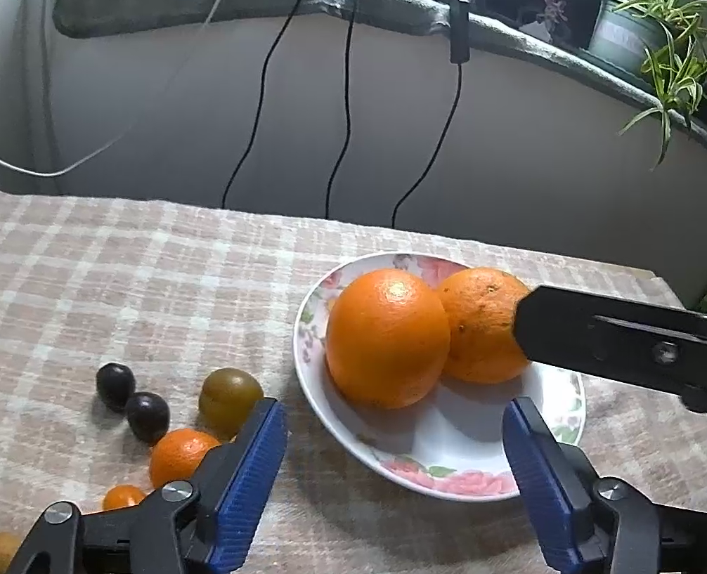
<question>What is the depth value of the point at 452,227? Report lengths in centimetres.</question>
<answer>The depth is 54.0cm.</answer>
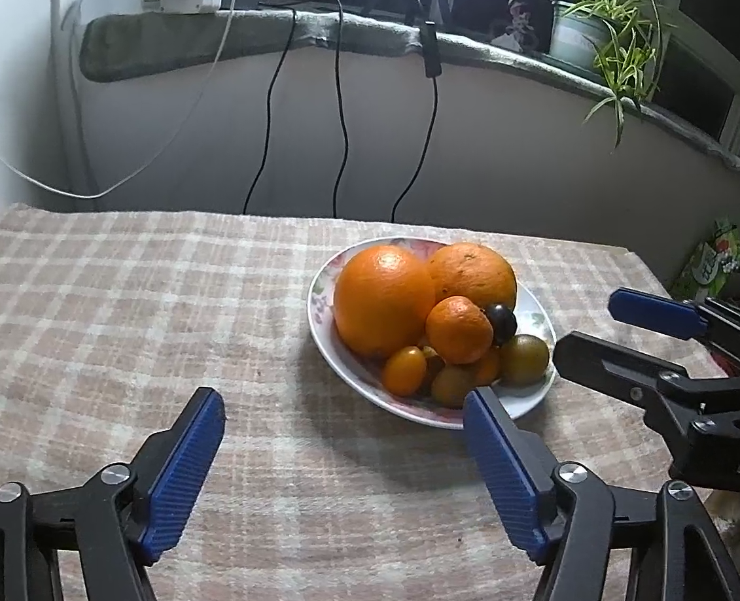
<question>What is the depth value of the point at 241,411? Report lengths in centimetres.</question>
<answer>The depth is 22.4cm.</answer>
